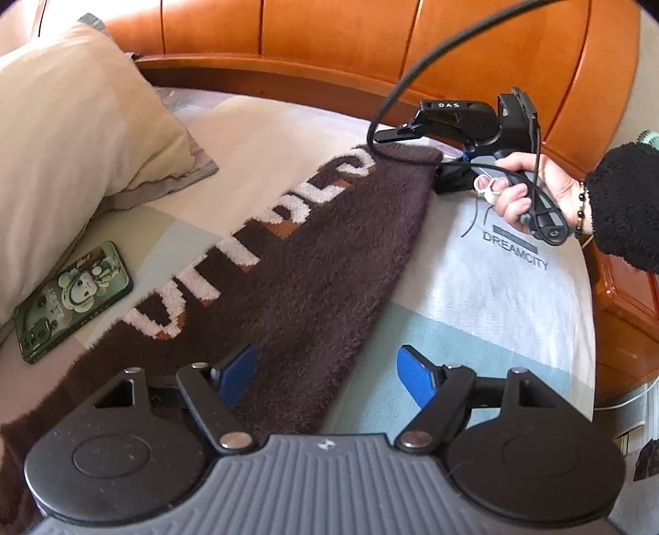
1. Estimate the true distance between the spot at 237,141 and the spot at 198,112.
Looks like 138 mm.
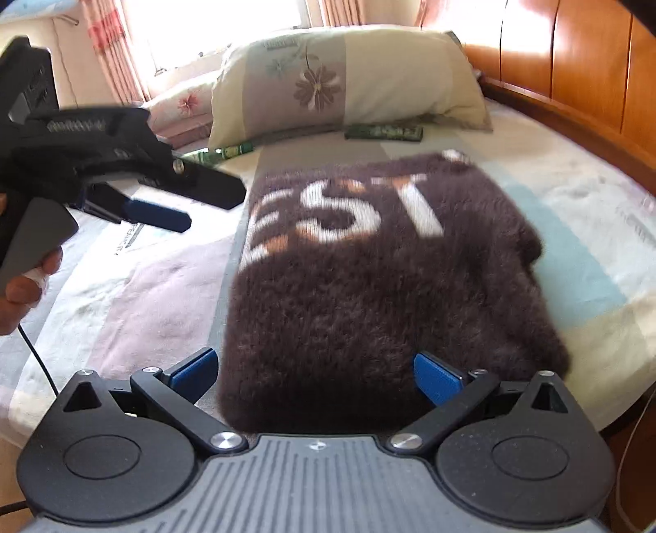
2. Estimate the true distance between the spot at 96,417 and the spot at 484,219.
Looks like 235 mm.
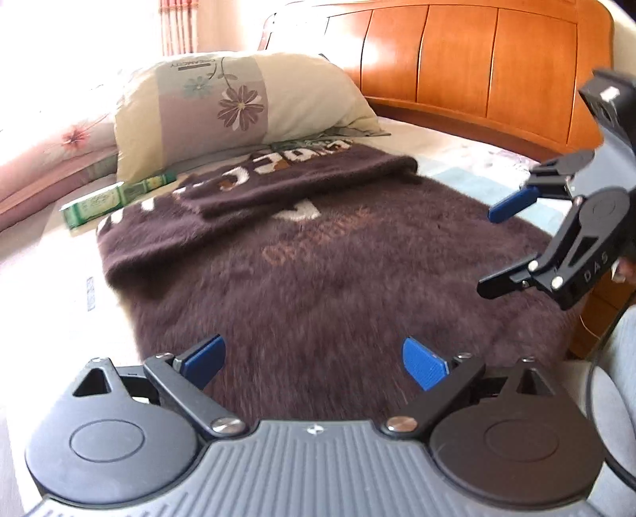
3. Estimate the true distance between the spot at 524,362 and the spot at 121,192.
Looks like 477 mm.
